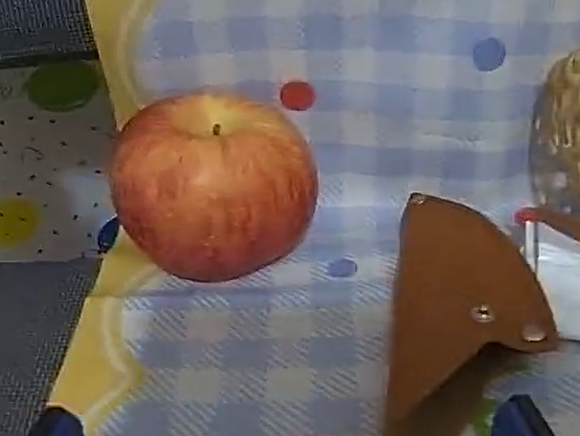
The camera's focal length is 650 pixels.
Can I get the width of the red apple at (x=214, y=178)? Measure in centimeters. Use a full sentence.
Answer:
The width of the red apple at (x=214, y=178) is 8.0 cm.
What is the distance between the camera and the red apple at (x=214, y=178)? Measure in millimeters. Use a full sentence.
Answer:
From the lens, the red apple at (x=214, y=178) is about 234 mm away.
